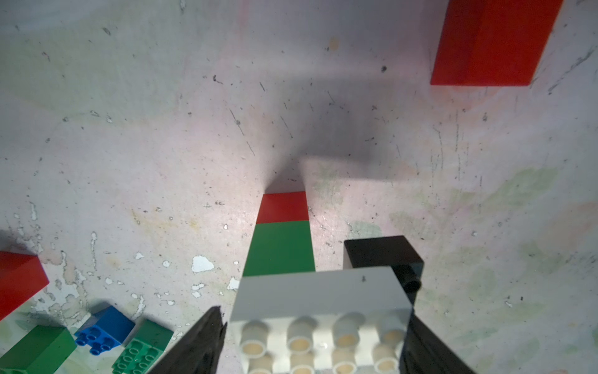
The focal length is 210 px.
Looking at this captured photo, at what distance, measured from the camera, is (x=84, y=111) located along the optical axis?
5.46 inches

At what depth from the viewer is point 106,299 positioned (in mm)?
210

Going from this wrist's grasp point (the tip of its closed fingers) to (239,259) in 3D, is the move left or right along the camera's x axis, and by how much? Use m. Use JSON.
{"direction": "left", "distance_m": 0.056}

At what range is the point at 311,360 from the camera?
7.3 centimetres

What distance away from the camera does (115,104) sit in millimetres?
137

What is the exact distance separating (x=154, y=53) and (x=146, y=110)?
33 mm

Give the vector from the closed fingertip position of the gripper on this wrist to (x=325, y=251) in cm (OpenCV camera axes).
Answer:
(2.0, -0.3, 8.9)

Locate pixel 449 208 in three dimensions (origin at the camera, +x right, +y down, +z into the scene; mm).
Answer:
(117, 11, 166)

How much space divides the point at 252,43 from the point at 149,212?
142mm

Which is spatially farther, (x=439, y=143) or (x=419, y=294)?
(x=419, y=294)

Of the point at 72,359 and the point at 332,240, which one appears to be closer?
the point at 332,240

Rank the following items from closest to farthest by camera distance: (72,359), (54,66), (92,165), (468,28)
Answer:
(468,28)
(54,66)
(92,165)
(72,359)

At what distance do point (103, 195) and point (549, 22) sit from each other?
0.935 ft

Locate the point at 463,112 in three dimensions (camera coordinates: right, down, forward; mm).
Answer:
(106, -49, 138)

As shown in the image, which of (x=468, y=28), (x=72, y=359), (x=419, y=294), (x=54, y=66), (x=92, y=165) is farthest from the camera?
(x=72, y=359)

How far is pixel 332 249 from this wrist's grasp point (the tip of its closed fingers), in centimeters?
9.2

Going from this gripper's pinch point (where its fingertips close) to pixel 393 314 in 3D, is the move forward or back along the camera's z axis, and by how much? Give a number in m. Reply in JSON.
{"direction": "back", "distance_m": 0.025}

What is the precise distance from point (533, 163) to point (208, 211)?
24.4 cm

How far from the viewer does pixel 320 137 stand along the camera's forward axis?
145 mm

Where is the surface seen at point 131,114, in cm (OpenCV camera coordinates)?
(-11.3, -4.9, 13.9)

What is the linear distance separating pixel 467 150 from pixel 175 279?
0.862ft

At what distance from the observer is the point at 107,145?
0.485 feet

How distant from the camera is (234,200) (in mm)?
165

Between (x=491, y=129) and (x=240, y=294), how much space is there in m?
0.18

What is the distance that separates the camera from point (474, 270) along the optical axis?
192 millimetres

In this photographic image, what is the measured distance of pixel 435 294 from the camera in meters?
0.20
